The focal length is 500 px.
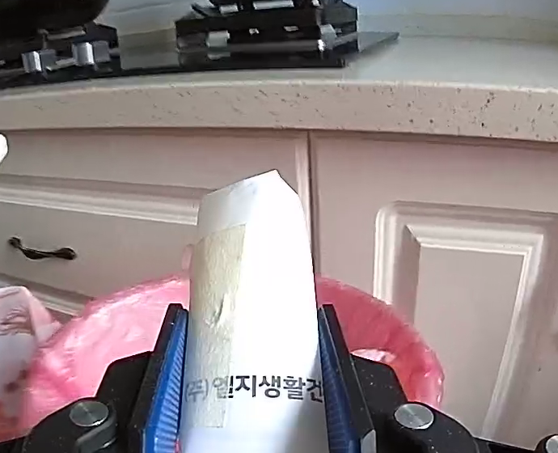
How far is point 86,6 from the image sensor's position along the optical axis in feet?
2.537

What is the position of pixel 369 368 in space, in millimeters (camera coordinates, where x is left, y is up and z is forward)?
(-19, -30, 101)

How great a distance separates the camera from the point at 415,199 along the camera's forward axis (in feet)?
1.363

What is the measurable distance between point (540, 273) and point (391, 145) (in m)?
0.181

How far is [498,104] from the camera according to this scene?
0.332 metres

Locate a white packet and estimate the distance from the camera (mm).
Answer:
(255, 353), 105 mm

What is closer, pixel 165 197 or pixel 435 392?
pixel 435 392

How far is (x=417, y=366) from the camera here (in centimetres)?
27.1

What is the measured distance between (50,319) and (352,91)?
40.0 cm

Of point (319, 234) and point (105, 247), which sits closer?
point (319, 234)

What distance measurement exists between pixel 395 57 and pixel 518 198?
221 mm

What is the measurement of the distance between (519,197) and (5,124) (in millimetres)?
548

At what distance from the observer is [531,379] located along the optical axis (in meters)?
0.449

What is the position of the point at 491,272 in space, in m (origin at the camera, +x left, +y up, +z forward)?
(-0.191, -0.043, 0.420)

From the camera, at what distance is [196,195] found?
1.629ft

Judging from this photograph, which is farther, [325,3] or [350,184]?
[325,3]

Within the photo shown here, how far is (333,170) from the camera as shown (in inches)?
16.90

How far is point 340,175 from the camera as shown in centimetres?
42.9
